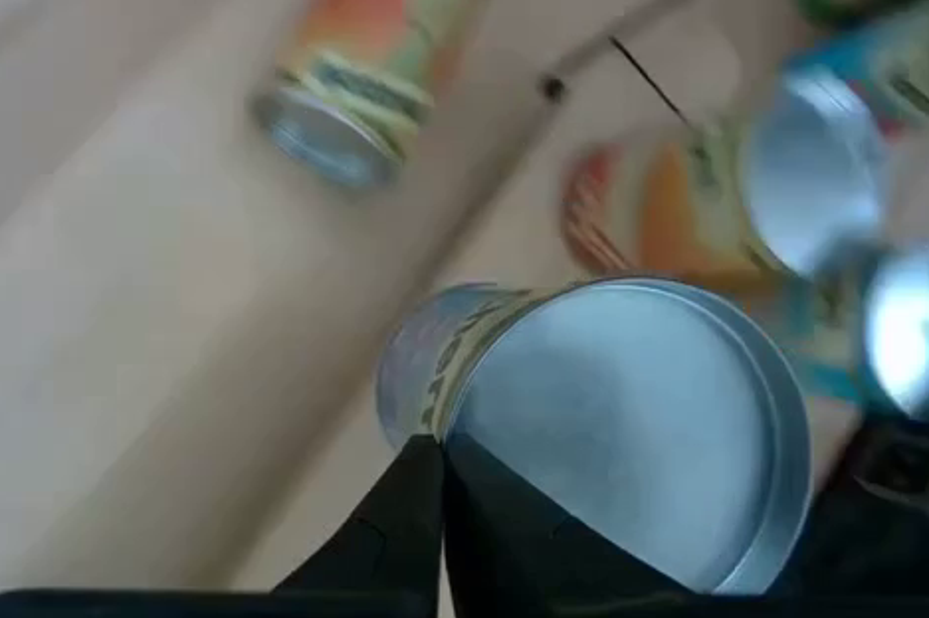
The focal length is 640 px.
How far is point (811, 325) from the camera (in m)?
0.253
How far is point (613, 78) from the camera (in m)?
0.303
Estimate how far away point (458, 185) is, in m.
0.327
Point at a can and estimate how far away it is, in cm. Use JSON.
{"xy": [367, 64], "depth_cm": 23.8}
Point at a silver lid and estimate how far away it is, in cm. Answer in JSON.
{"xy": [928, 317], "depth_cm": 25.0}
